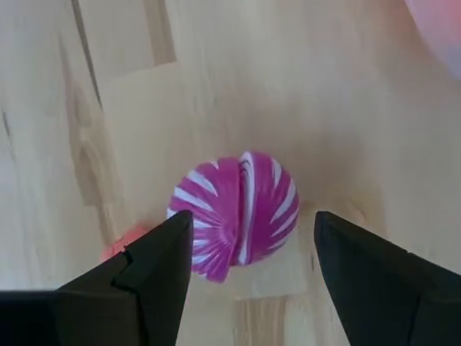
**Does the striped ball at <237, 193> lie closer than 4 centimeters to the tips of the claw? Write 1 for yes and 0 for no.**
1

